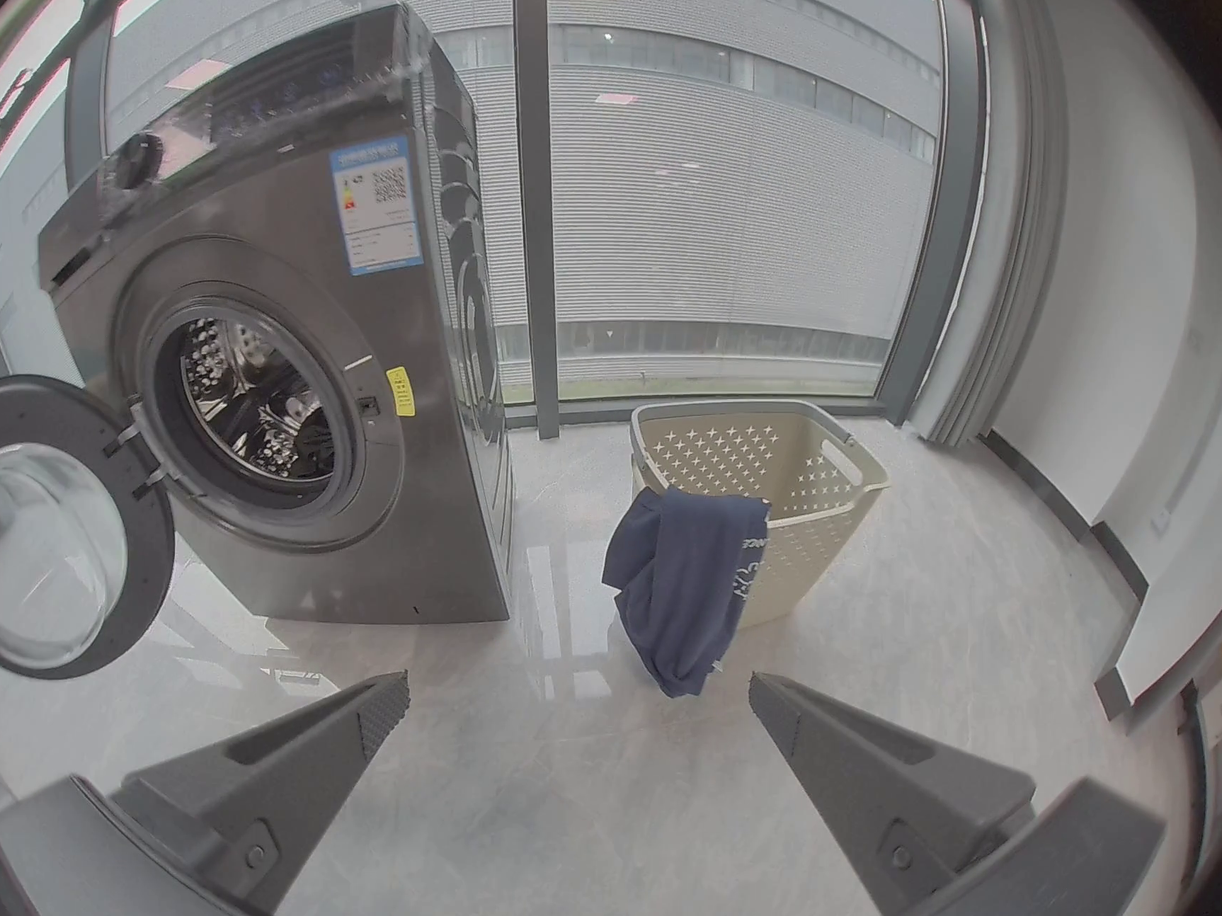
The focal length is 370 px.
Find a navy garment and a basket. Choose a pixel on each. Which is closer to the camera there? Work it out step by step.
Navy garment: pixel (684, 555), depth ≈ 40.9 cm
Basket: pixel (783, 453), depth ≈ 66.0 cm
Compare the depths: 40.9 < 66.0
Closer: navy garment
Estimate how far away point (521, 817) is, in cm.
42.1
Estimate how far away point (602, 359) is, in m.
1.169
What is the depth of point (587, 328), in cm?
109.6
